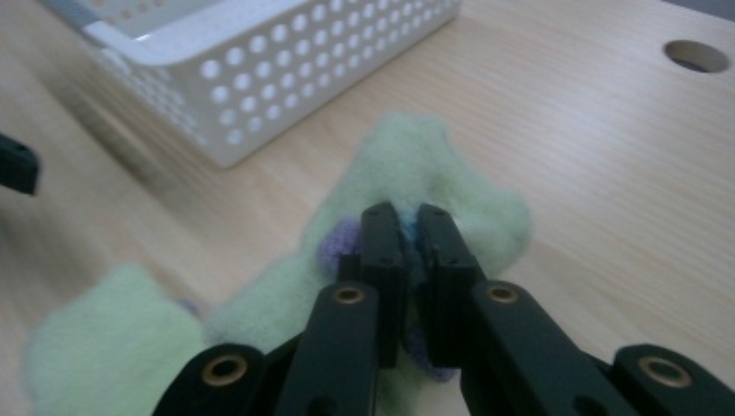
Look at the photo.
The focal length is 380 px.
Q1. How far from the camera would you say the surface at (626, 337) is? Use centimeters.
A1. About 17.7 centimeters.

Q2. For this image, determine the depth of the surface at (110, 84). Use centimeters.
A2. It's roughly 29.5 centimeters from the lens.

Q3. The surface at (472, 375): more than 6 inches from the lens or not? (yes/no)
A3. No.

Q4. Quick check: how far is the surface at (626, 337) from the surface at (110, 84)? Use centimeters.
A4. Somewhere around 38.0 centimeters.

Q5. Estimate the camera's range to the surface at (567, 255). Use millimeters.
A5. The depth is 202 millimeters.

